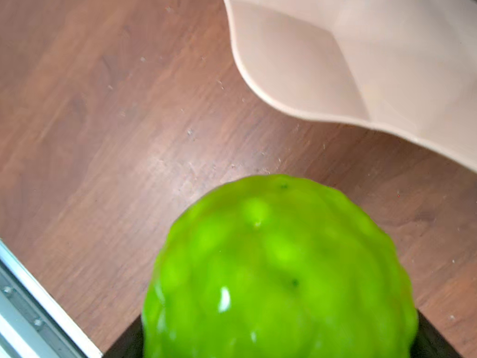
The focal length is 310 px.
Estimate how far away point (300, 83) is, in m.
0.11
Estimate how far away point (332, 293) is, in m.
0.07
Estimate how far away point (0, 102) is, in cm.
20.7
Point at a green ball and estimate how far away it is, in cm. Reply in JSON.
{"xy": [280, 311], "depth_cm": 6.3}
